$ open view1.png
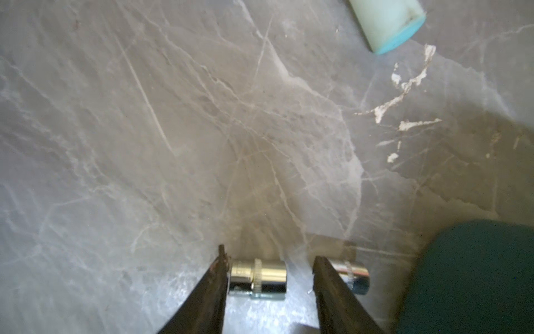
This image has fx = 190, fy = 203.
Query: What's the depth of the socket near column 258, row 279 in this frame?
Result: As far as I can tell, the socket near column 258, row 279 is 9.7 centimetres from the camera.
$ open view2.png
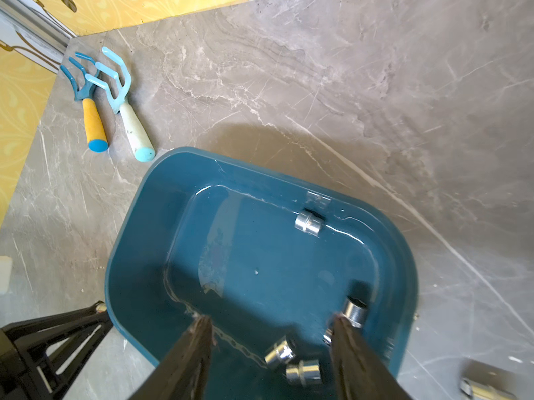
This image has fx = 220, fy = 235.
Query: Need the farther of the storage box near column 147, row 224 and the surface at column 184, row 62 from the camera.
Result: Checking the storage box near column 147, row 224 against the surface at column 184, row 62, the farther from the camera turns out to be the surface at column 184, row 62.
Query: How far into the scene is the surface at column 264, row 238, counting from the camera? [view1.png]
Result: The surface at column 264, row 238 is at a depth of 10.7 centimetres.
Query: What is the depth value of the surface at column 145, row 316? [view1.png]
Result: Measured from the camera, the surface at column 145, row 316 is 10.1 centimetres away.
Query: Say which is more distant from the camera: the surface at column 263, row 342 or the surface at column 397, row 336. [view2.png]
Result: Between the surface at column 397, row 336 and the surface at column 263, row 342, the one that lies farther from the camera is the surface at column 263, row 342.
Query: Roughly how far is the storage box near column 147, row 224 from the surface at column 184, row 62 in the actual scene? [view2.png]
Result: Going straight from the storage box near column 147, row 224 to the surface at column 184, row 62 covers 24.2 centimetres.
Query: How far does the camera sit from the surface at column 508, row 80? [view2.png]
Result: The image puts the surface at column 508, row 80 at a depth of 19.4 centimetres.
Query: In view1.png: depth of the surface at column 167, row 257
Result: In camera coordinates, the surface at column 167, row 257 has a depth of 10.2 centimetres.
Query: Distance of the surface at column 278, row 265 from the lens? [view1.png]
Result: The z-distance from the camera to the surface at column 278, row 265 is 10.4 centimetres.
